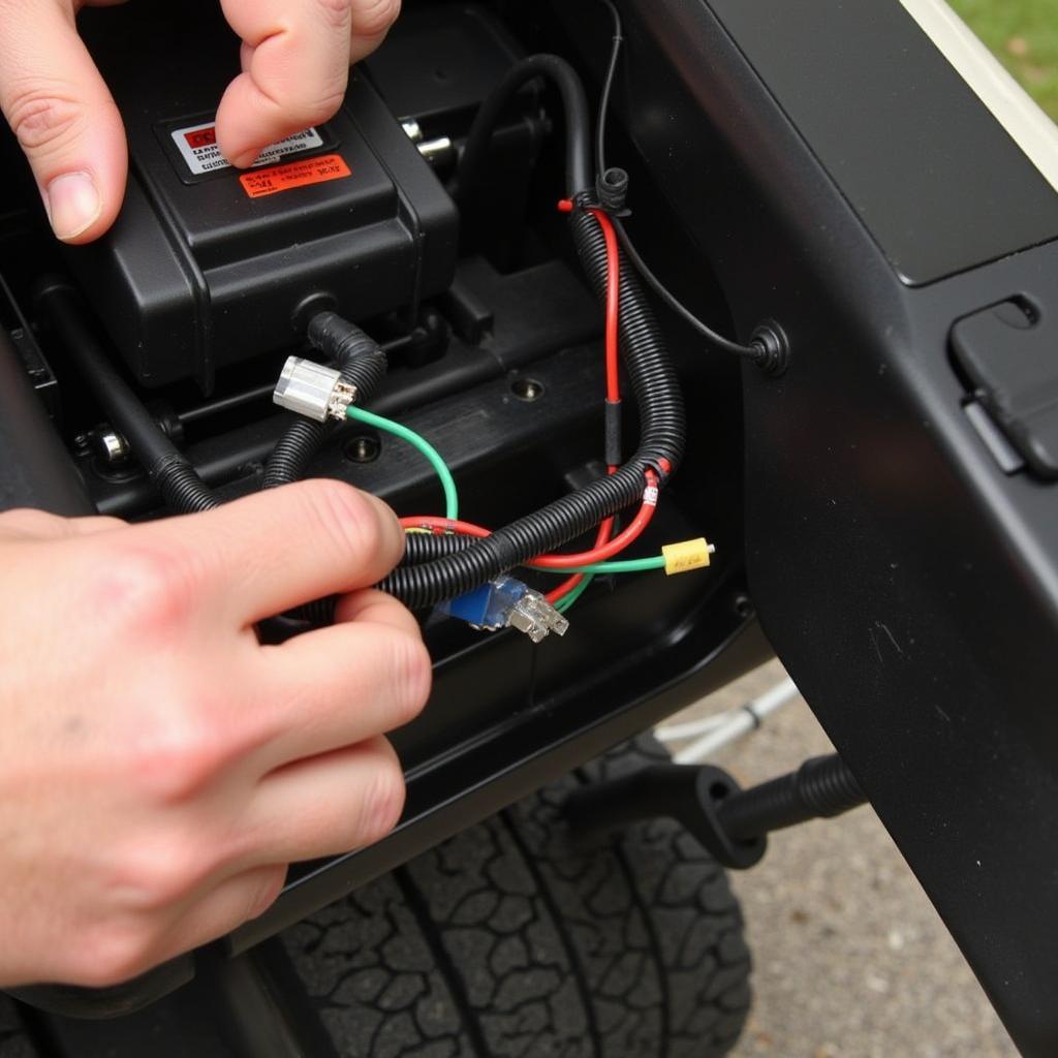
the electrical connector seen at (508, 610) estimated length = 36 mm
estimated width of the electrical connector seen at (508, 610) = 14 mm
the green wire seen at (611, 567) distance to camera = 534 mm
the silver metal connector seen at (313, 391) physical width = 15 mm
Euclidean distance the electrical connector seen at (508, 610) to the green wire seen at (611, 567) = 36 mm
